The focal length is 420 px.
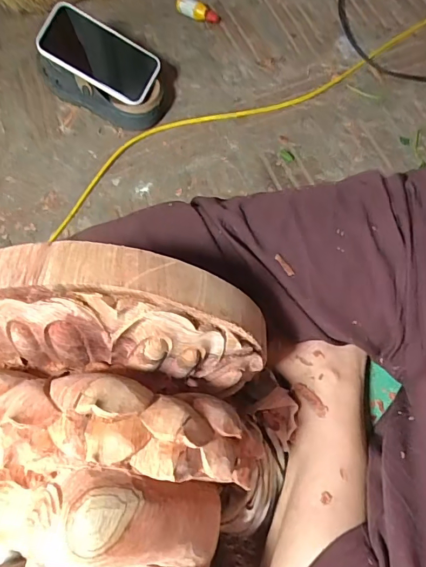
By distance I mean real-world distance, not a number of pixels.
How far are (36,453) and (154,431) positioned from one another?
0.062 metres

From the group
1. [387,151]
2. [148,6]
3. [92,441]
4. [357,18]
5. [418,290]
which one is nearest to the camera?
[92,441]

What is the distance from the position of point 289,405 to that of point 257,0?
2.105 ft

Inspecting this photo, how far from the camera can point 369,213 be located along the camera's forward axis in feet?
1.231

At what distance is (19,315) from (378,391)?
356 mm

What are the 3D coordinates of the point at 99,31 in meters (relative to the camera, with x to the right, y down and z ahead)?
(-0.153, -0.342, 0.572)

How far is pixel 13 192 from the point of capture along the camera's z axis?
598mm

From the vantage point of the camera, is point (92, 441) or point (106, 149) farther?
point (106, 149)

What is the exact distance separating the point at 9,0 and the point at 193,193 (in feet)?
1.624

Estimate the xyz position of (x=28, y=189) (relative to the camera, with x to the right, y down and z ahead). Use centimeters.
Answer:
(-25.9, -13.3, 59.7)

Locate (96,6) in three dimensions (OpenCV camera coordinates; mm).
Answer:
(-201, -480, 730)

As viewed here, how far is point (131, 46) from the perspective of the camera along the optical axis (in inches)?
22.70

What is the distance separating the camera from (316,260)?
1.205 ft

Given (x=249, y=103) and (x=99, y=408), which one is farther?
(x=249, y=103)

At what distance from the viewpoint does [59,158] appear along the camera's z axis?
1.995ft

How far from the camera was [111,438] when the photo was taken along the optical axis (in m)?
0.226

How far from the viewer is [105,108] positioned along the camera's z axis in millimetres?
590

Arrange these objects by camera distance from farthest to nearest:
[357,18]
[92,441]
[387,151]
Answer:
[357,18] → [387,151] → [92,441]

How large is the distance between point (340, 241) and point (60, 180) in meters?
0.411

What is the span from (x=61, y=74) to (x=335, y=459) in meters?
0.597

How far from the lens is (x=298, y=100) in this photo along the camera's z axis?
60.7cm

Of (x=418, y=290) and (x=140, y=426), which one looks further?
(x=418, y=290)

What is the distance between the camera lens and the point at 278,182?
56.7 centimetres
